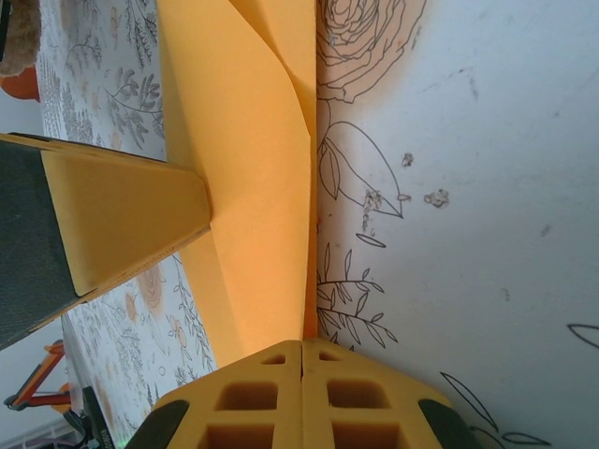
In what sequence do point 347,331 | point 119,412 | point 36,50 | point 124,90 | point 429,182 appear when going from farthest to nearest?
point 119,412, point 36,50, point 124,90, point 347,331, point 429,182

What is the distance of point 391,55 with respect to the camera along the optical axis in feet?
0.222

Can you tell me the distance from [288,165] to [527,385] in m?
0.063

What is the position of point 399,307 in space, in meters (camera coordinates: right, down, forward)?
(0.020, 0.017, 0.075)

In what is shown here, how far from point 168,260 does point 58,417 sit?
738mm

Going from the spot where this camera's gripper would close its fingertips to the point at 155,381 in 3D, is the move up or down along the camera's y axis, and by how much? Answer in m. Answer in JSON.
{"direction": "down", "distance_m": 0.061}

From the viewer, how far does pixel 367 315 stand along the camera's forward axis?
82mm

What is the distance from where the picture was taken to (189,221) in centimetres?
10.6

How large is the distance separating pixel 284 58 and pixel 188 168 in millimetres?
50

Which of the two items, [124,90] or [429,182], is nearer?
[429,182]

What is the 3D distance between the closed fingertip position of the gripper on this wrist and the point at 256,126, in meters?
0.060

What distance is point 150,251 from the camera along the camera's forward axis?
94 mm

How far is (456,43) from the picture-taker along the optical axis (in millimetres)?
58

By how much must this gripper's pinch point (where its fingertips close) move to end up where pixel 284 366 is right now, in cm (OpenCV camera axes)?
(-0.4, -0.5, -1.7)

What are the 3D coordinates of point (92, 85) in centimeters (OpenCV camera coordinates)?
(-13.6, -9.0, 23.9)

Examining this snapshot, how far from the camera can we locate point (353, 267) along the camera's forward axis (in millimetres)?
83

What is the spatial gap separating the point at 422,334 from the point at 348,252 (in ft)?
0.076

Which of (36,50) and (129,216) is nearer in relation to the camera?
(129,216)

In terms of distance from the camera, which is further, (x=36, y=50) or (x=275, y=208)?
(x=36, y=50)

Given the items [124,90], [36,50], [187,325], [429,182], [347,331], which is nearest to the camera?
[429,182]

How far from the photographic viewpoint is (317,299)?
0.094 m

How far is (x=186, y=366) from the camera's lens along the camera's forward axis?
0.176 meters

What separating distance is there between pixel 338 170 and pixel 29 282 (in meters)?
0.072

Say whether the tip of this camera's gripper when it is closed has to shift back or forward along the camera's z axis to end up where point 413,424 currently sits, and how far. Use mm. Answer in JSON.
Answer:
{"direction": "back", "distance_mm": 36}

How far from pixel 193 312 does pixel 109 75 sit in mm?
145

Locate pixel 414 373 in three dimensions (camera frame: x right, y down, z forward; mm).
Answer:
(23, 30, 74)

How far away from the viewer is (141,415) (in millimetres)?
263
